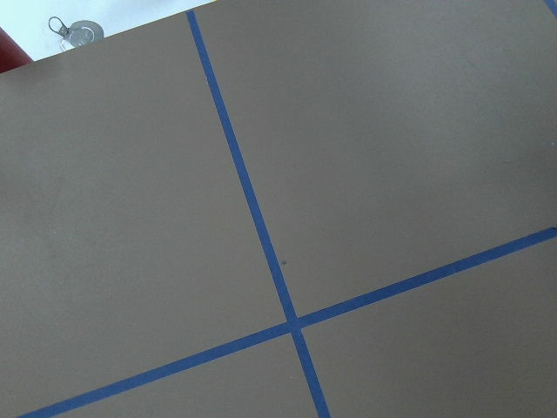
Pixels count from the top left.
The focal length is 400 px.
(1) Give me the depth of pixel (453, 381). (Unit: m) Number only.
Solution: 0.362
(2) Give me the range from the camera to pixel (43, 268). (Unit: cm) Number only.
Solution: 42.4
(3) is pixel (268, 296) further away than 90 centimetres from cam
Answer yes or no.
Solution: No
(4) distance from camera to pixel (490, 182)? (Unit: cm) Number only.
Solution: 41.4
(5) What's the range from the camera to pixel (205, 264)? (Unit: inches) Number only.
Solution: 16.2
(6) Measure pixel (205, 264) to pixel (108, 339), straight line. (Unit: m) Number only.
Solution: 0.119
